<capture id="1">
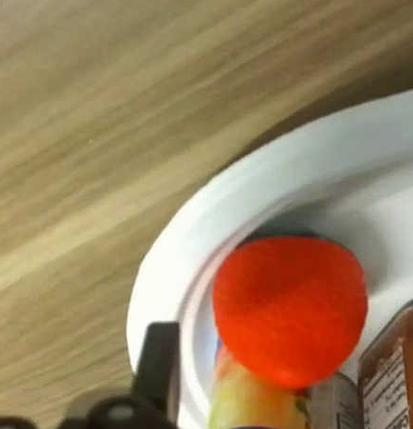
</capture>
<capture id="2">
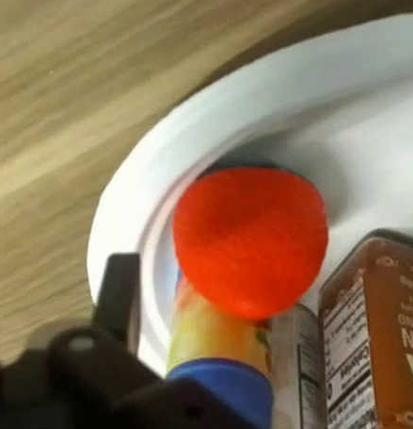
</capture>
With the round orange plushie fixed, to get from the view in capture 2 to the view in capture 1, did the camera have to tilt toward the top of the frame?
Yes
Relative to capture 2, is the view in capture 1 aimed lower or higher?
Higher
